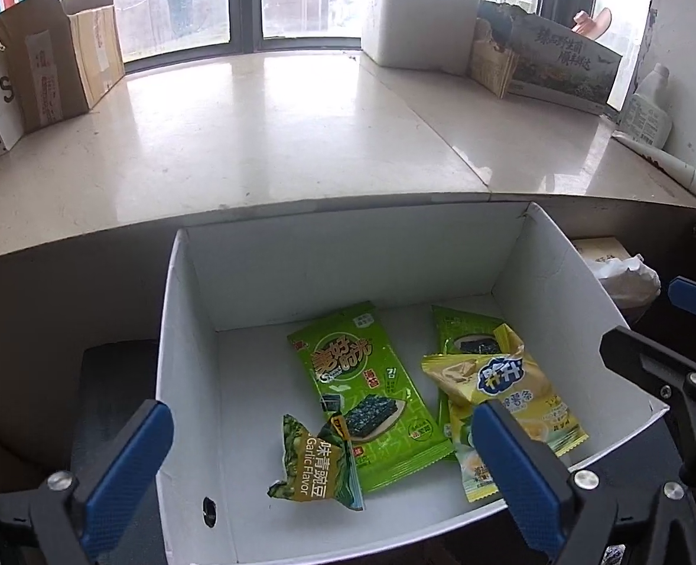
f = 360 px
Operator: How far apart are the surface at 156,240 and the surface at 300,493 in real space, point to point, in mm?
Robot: 194 mm
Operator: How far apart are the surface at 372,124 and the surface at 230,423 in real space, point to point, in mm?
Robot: 301 mm
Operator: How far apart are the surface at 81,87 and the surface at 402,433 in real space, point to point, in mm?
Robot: 573 mm
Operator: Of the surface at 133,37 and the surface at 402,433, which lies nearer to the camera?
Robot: The surface at 402,433
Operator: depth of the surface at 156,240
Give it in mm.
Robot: 226 mm
